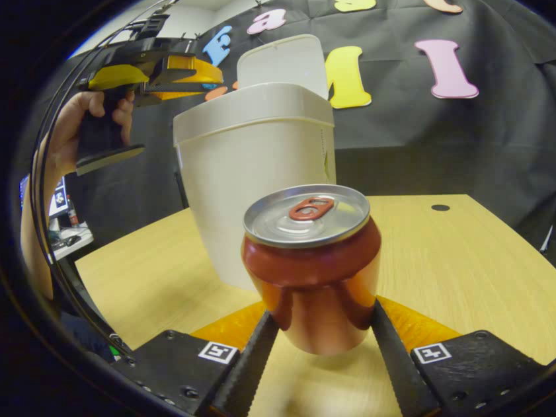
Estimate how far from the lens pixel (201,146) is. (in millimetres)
235mm, roughly.
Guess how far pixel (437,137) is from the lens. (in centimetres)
I'd estimate 48.4cm.
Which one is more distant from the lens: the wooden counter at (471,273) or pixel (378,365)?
It's the wooden counter at (471,273).
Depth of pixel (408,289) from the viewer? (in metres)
0.221m from the camera.
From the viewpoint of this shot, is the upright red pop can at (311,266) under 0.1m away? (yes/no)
Yes.
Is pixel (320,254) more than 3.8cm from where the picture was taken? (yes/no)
Yes.
